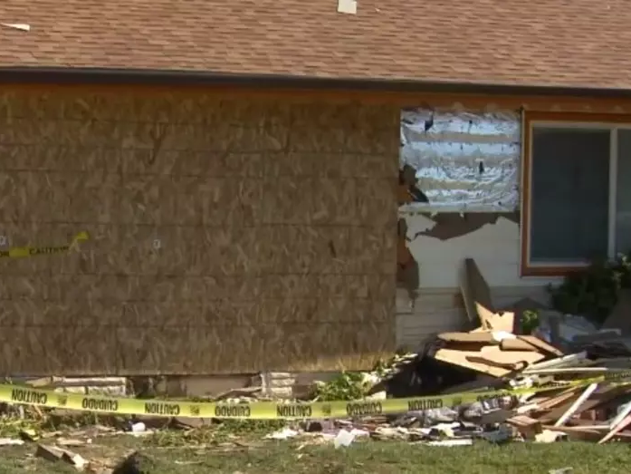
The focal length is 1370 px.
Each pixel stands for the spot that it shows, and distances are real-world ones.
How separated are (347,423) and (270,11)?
414 cm

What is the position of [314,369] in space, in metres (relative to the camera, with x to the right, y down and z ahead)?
(-0.01, 1.18, 12.21)

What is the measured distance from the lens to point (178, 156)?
11844 millimetres

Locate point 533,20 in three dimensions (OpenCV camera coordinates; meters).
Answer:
(2.30, -2.28, 14.40)

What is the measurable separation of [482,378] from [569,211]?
2.40 metres

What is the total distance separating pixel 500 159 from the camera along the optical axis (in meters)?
12.9

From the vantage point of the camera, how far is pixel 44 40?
1162 centimetres

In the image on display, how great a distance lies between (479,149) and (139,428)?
410 centimetres

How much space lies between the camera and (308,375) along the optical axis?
12.2 metres

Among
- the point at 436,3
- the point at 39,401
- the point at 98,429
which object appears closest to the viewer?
the point at 39,401

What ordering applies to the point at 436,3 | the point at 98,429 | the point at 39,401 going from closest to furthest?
the point at 39,401
the point at 98,429
the point at 436,3

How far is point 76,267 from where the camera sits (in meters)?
11.6

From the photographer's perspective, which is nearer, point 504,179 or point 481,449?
point 481,449

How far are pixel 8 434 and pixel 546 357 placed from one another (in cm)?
467

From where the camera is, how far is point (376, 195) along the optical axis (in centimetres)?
1238

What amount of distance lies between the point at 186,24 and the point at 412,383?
385 centimetres

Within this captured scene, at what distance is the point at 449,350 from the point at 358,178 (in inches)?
68.3

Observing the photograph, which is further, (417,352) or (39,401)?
(417,352)

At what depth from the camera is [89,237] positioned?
38.2 ft

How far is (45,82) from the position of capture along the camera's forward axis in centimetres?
1107

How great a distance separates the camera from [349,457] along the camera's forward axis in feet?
33.0

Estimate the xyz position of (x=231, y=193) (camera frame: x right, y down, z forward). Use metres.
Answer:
(-0.74, -0.38, 11.99)
